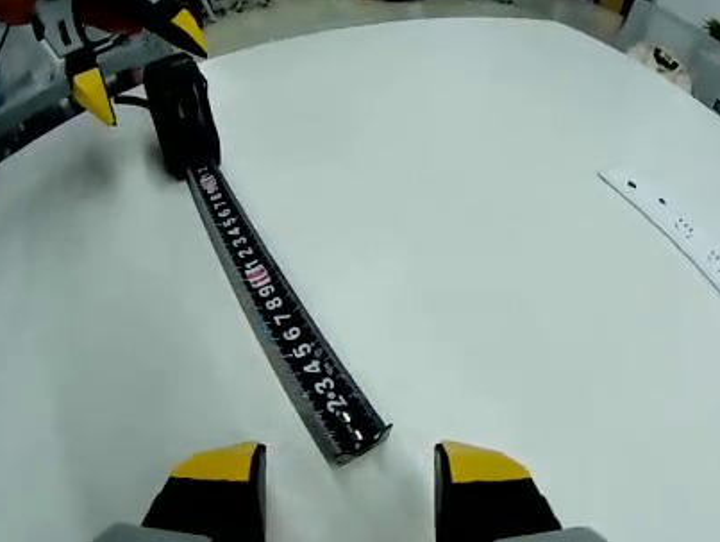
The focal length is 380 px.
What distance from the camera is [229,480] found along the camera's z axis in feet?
0.270

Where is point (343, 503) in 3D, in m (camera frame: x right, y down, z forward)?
(-0.006, 0.095, 0.135)

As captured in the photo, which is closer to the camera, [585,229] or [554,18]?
[585,229]

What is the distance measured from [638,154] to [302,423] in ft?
1.309

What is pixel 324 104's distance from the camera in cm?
33.2

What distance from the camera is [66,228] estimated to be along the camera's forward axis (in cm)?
23.5

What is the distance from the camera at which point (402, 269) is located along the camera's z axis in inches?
8.28

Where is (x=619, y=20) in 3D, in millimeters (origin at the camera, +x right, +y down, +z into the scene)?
(4018, -3849, 3847)

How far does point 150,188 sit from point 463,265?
236 mm

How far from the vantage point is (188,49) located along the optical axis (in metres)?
0.244

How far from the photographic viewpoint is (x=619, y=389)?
0.161 m

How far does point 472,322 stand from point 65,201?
0.338 m

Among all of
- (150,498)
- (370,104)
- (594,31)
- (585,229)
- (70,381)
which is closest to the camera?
(150,498)

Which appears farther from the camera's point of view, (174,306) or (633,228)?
(633,228)

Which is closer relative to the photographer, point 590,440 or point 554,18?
point 590,440

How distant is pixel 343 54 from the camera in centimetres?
42.6

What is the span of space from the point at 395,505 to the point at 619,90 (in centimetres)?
60.0

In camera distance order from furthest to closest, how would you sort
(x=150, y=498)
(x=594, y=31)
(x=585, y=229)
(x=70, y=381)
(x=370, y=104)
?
(x=594, y=31) > (x=370, y=104) > (x=585, y=229) > (x=70, y=381) > (x=150, y=498)

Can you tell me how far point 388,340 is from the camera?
0.183 meters

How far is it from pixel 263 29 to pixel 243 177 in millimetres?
3478

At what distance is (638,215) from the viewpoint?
9.68 inches

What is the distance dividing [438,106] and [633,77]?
482 mm

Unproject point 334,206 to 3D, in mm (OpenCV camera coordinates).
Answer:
(-16, -41, 242)
